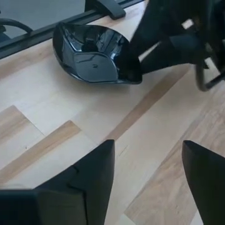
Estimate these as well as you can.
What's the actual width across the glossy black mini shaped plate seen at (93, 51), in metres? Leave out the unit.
0.076
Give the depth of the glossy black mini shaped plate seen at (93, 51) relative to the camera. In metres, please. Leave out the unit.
0.192
